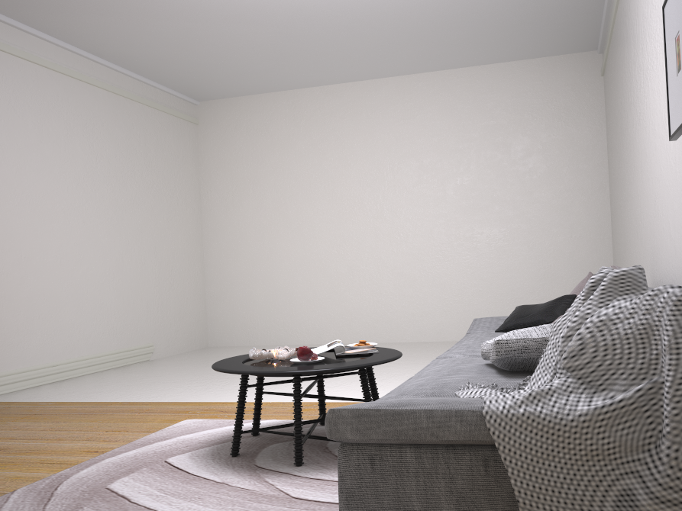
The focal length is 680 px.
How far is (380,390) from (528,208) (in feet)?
12.1

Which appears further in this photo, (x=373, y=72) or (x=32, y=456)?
(x=373, y=72)

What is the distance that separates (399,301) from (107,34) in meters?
4.23

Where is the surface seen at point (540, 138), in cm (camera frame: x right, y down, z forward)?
(227, -134, 763)

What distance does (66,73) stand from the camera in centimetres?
670

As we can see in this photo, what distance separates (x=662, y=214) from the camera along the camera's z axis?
357cm

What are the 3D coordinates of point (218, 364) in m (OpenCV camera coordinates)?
(-0.59, 0.53, 3.30)

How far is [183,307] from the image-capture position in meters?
8.45

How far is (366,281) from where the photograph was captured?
8269 millimetres

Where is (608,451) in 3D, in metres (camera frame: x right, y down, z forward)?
(0.62, 0.46, 1.54)

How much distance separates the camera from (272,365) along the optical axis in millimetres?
3219

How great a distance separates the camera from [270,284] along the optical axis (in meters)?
8.67

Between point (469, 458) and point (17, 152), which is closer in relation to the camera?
point (469, 458)

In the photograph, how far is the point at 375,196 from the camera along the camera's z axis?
8.25 meters

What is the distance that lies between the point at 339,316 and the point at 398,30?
348 cm

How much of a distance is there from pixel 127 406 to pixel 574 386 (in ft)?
12.5

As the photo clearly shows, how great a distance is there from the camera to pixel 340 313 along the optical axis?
8.37m

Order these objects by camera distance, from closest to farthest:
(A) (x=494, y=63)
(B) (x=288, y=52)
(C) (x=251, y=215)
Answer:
(B) (x=288, y=52) < (A) (x=494, y=63) < (C) (x=251, y=215)

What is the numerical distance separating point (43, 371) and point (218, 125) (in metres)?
4.03

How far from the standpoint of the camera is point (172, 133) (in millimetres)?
8445

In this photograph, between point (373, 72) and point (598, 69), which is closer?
point (598, 69)

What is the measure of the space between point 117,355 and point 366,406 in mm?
5910

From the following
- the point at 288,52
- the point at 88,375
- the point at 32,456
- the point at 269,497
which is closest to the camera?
the point at 269,497
